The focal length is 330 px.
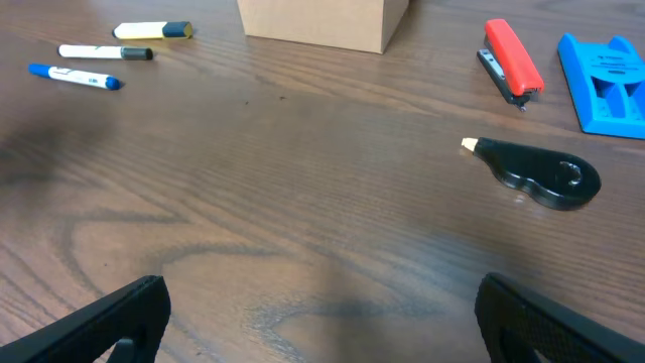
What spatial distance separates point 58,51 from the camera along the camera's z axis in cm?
43.7

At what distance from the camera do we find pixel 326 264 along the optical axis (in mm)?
227

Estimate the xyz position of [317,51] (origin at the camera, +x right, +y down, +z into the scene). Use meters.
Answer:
(-0.002, -0.157, 0.400)

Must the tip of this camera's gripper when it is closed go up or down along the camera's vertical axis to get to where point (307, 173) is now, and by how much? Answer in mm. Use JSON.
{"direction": "up", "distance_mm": 40}

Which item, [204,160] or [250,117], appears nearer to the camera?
[204,160]

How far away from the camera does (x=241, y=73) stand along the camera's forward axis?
385mm

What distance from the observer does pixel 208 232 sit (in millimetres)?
252

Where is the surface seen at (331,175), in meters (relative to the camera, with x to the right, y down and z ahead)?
(0.010, -0.003, 0.277)

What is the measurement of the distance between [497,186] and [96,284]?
12.17 inches

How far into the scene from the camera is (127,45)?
0.452 meters

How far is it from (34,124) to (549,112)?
1.742 ft

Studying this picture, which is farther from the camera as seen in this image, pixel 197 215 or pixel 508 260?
pixel 197 215

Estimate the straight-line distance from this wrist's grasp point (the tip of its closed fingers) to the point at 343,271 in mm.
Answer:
132

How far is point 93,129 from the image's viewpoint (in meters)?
0.342

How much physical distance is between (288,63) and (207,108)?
113 mm

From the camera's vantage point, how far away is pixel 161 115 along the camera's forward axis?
34.7 centimetres

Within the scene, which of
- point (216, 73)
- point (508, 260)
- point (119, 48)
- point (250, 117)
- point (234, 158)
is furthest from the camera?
point (119, 48)

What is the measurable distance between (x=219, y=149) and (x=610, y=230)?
0.314 m

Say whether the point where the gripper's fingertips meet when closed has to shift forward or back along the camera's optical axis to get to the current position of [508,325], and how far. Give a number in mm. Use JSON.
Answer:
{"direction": "back", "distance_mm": 17}

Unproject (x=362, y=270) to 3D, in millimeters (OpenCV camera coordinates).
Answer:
(29, 62, 223)

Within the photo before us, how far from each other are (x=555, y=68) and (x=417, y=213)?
0.813 ft

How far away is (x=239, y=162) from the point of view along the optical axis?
294 millimetres

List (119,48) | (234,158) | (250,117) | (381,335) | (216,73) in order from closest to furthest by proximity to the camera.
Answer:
(381,335)
(234,158)
(250,117)
(216,73)
(119,48)

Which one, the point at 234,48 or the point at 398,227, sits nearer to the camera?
the point at 398,227

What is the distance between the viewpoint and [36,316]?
8.70 inches

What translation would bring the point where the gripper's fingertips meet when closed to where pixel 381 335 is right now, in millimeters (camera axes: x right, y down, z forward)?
(37, 59, 101)

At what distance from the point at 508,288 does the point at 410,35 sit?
1.288 feet
